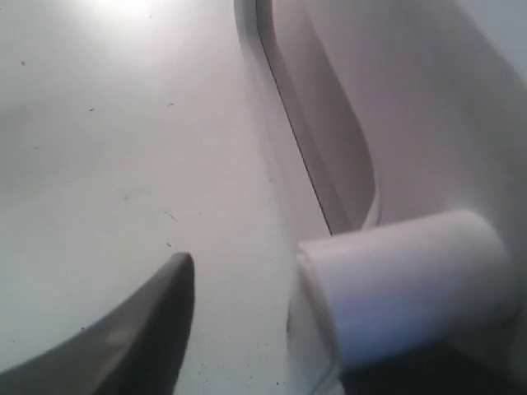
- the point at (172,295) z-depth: 102 mm.
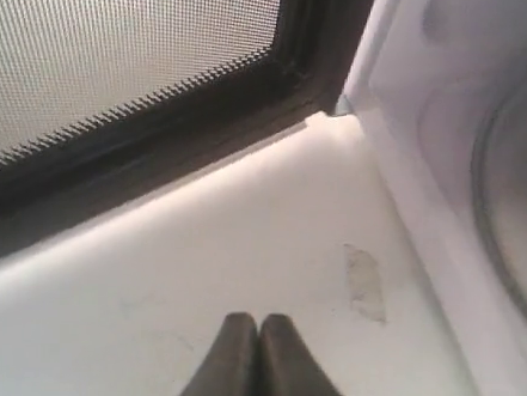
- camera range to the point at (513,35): 384 mm.
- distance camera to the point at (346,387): 334 mm.
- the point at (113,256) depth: 347 mm.
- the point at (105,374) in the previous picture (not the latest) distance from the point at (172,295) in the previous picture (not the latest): 41 mm.
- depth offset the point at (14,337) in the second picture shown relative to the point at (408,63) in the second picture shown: -53 mm.
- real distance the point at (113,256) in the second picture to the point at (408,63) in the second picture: 214 mm.
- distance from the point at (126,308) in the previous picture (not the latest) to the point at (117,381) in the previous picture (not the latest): 20 mm.
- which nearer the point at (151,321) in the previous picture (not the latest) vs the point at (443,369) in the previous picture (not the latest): The point at (443,369) in the previous picture (not the latest).
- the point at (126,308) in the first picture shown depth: 82 mm.
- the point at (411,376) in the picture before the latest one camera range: 64 mm.
